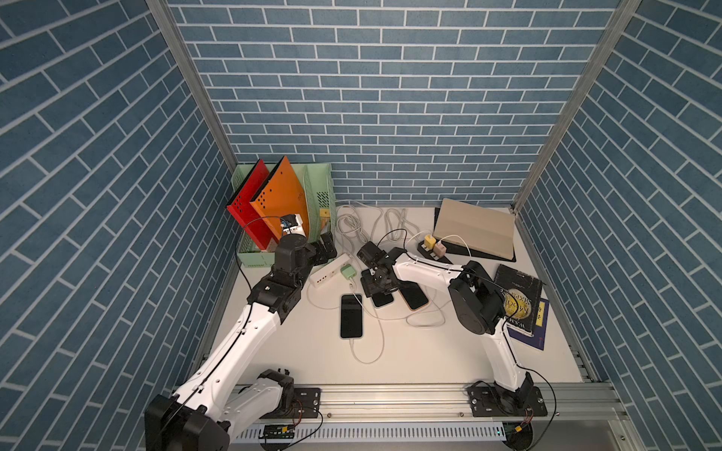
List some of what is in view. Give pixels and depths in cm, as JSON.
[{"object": "white cable of left phone", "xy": [379, 321], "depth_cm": 90.5}, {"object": "mint green file rack", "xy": [241, 172], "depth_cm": 100.3}, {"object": "aluminium base rail", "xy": [341, 404], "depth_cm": 76.5}, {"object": "black phone", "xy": [351, 309], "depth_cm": 91.6}, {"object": "red file folder", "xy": [240, 204], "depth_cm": 84.2}]
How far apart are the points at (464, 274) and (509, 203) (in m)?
0.84
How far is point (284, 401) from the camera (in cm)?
65.8
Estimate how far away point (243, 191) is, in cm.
84.3
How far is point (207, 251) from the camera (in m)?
0.93
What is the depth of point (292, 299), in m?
0.55
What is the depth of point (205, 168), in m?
0.93
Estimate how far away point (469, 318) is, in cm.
56.2
